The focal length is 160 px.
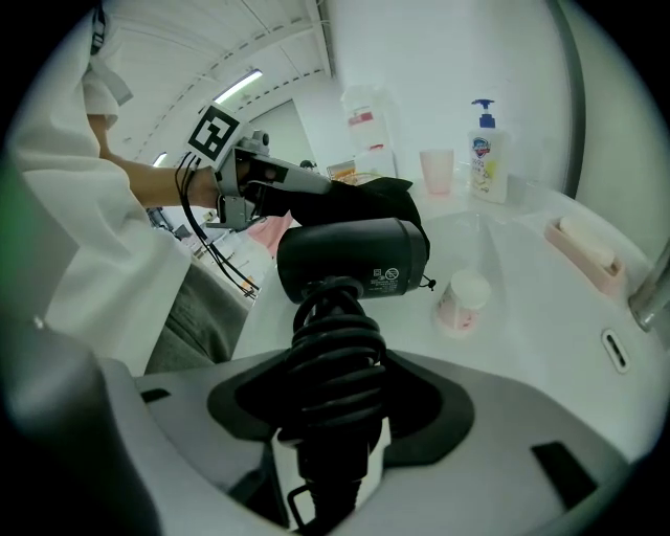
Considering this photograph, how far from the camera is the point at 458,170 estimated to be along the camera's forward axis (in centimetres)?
28.3

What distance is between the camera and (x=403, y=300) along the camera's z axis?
266 mm

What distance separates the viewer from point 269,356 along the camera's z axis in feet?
0.288

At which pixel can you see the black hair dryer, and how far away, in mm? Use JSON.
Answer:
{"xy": [350, 257], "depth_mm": 119}

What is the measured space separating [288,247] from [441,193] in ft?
1.226

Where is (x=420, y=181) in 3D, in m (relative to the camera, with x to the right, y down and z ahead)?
(0.224, -0.237, 0.356)

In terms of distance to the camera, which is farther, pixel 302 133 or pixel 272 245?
pixel 302 133

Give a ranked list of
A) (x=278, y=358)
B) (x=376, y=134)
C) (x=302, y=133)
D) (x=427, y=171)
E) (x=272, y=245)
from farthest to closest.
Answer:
(x=302, y=133) → (x=272, y=245) → (x=376, y=134) → (x=427, y=171) → (x=278, y=358)

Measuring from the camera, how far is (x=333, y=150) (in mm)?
3037

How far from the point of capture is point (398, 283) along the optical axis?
0.405ft

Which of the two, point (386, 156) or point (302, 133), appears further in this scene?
point (302, 133)

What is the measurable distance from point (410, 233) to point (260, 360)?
13.8 centimetres

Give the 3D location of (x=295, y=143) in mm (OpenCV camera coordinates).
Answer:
(-925, -2980, 3058)

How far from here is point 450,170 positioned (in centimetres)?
26.2

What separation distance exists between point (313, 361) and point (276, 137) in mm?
4563

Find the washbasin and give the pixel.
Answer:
(522, 314)

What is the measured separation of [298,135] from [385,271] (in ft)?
14.015

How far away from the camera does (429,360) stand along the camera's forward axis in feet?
0.253

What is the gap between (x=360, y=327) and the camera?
93 mm
